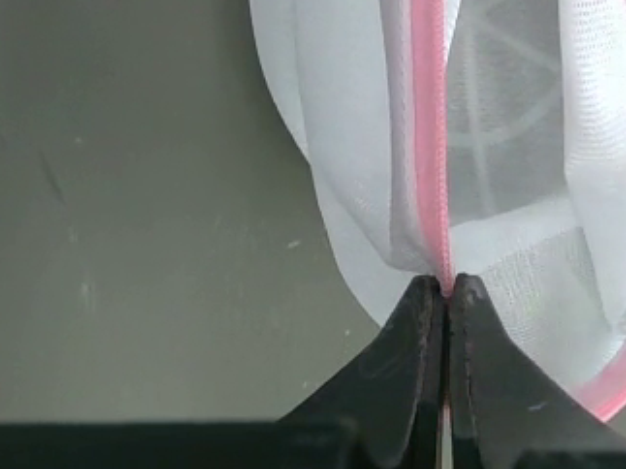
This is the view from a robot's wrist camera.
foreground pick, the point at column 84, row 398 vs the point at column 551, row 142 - the point at column 551, row 142
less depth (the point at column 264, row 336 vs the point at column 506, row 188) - the point at column 506, row 188
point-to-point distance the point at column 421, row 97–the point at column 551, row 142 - 7.2 cm
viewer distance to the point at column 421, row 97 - 13.8 cm
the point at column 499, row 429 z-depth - 7.5 cm
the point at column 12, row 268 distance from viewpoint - 22.6 cm
